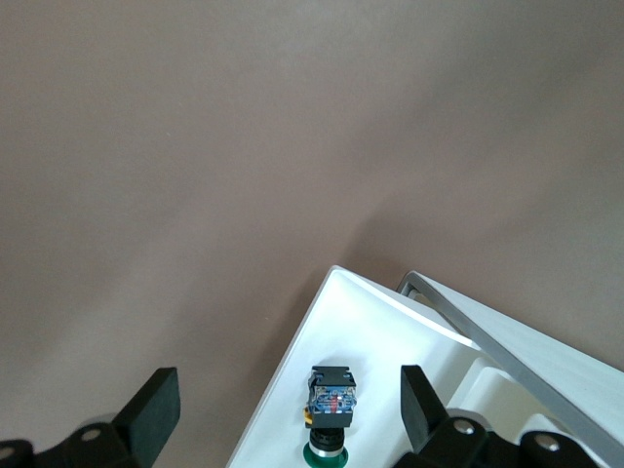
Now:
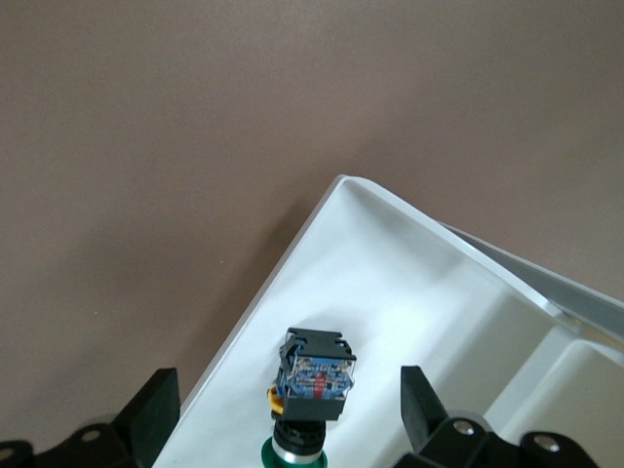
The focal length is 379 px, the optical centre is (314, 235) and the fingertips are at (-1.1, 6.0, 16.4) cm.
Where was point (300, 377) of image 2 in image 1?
[320, 399]
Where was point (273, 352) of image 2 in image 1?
[304, 383]
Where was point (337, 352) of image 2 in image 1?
[344, 381]
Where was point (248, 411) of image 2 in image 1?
[292, 425]
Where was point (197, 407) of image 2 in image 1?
[258, 424]
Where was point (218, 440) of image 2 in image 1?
[275, 445]
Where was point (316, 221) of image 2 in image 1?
[320, 299]
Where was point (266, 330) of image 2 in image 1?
[298, 369]
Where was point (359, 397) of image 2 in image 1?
[368, 411]
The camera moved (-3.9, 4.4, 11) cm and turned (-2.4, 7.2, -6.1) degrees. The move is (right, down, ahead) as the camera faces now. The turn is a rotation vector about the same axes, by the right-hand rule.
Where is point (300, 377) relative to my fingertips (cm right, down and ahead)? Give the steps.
Match in image 1: (320, 399)
Lens distortion: small
Corrected for the turn = (320, 399) rotated by (2.4, -7.2, 6.1) degrees = (256, 379)
Disparity in x = 256 − 300 = -44 px
Pixels from centre = 256 − 314 = -58 px
Depth = (focal length × move right − pixels from centre × move ahead) / disparity = (379 × (-3.9) − (-58) × 11) / (-44) = (-1478.1 − (-638)) / (-44) = -840.1 / (-44) = 19.1 cm
Right of the camera = (x − centre x) × depth / focal length = (300 − 314) × 19.1 / 379 = -0.7 cm
Down from the camera = (y − centre y) × depth / focal length = (377 − 235) × 19.1 / 379 = 7.2 cm
From the fingertips = (right, down, depth) − fingertips = (-0.7, 7.2, 19.1) − (-1.1, 6.0, 16.4) = (0.4, 1.2, 2.7) cm
Would closing now pinch that exact spot? no
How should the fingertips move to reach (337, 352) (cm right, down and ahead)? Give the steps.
Match in image 1: (344, 381)
Lens distortion: small
Corrected for the turn = (344, 381) rotated by (2.4, -7.2, 6.1) degrees = (282, 363)
Disparity in x = 282 − 337 = -55 px
Pixels from centre = 282 − 314 = -32 px
Depth = (focal length × move right − pixels from centre × move ahead) / disparity = (379 × (-3.9) − (-32) × 11) / (-55) = (-1478.1 − (-352)) / (-55) = -1126.1 / (-55) = 20.5 cm
Right of the camera = (x − centre x) × depth / focal length = (337 − 314) × 20.5 / 379 = 1.2 cm
Down from the camera = (y − centre y) × depth / focal length = (352 − 235) × 20.5 / 379 = 6.3 cm
From the fingertips = (right, down, depth) − fingertips = (1.2, 6.3, 20.5) − (-1.1, 6.0, 16.4) = (2.3, 0.3, 4.1) cm
Would closing now pinch that exact spot? no
